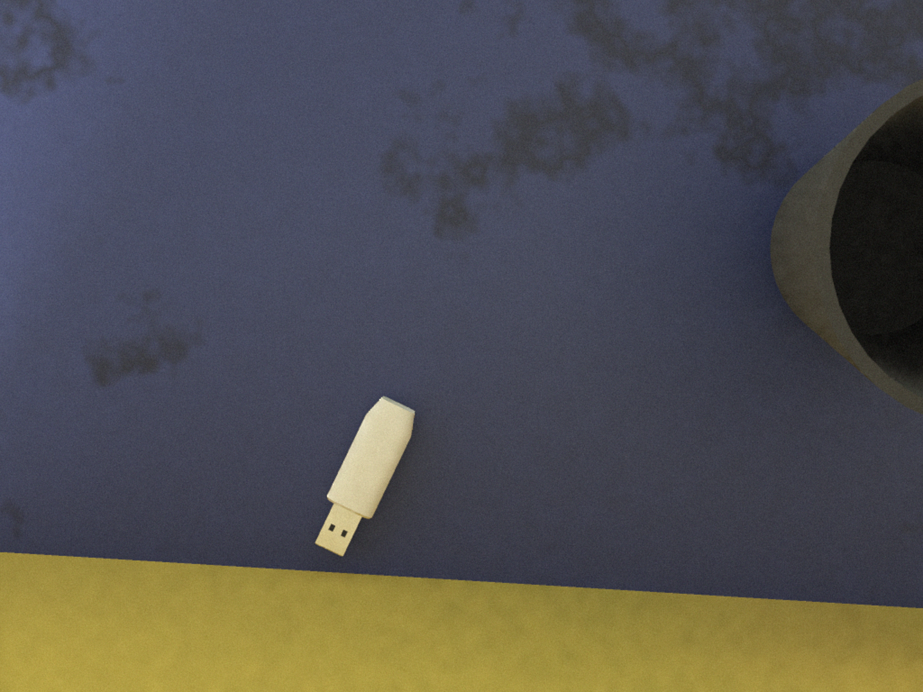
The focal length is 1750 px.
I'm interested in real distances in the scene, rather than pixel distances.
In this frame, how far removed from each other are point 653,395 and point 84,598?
15.6 centimetres

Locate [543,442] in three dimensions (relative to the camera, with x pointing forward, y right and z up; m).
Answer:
(0.462, 0.022, -0.026)

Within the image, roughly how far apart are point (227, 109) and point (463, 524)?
12.6cm

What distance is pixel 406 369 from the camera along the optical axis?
46.1cm

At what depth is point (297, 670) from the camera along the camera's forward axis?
355 mm

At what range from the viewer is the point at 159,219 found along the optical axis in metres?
0.459

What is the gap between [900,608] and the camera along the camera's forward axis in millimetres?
462

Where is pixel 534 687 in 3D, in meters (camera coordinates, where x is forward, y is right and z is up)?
(0.354, 0.015, -0.069)

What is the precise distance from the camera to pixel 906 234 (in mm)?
455

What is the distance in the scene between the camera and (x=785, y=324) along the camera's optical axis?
461 mm

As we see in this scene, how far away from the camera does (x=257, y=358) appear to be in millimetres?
461

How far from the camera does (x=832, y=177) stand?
0.345 metres

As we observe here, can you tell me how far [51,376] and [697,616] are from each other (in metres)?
0.179

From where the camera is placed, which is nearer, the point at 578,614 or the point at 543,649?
the point at 543,649

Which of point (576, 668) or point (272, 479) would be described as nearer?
point (576, 668)

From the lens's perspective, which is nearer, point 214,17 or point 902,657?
point 902,657

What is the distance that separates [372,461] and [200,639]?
8.7 cm

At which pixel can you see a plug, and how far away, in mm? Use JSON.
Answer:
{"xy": [366, 471], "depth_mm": 450}
